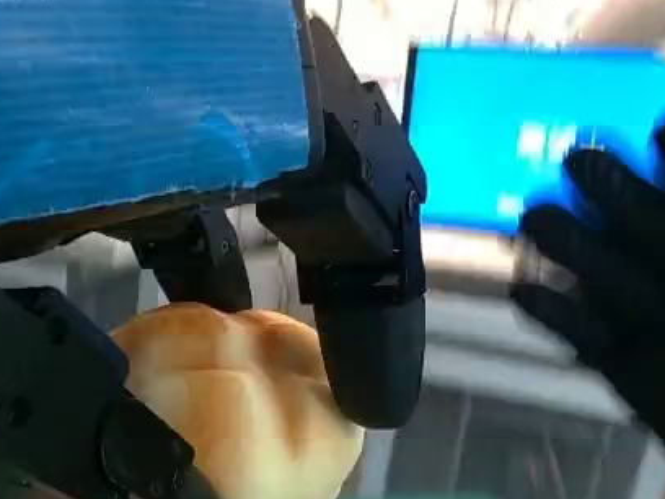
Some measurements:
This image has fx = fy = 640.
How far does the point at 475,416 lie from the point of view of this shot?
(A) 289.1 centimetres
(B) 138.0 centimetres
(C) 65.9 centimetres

(B) 138.0 centimetres

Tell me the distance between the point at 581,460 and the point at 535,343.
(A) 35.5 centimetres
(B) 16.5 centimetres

(A) 35.5 centimetres

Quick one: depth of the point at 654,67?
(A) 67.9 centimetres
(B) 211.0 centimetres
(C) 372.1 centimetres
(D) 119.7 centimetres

(D) 119.7 centimetres

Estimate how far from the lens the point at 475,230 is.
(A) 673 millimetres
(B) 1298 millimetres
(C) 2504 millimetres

(B) 1298 millimetres

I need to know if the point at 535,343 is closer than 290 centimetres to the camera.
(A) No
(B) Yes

(B) Yes

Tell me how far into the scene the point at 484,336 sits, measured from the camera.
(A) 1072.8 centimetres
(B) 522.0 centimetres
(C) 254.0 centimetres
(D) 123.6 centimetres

(D) 123.6 centimetres

